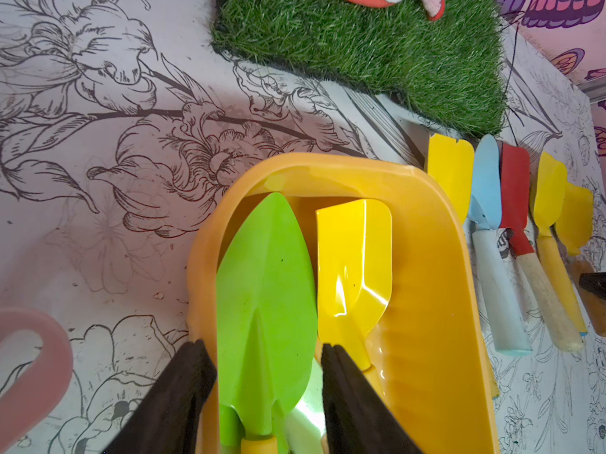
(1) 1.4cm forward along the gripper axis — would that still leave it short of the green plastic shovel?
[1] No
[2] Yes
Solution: [2] Yes
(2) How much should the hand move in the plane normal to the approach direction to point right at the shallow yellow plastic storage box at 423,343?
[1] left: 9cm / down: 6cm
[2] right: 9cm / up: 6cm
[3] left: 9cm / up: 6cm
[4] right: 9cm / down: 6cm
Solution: [4] right: 9cm / down: 6cm
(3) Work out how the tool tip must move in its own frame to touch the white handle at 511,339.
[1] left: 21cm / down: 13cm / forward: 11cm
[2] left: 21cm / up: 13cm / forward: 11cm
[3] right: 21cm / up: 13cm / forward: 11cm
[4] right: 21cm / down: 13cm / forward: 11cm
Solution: [4] right: 21cm / down: 13cm / forward: 11cm
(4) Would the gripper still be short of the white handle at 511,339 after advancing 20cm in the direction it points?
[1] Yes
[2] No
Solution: [2] No
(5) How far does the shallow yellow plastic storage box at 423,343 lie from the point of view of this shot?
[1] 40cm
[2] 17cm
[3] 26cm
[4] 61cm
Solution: [2] 17cm
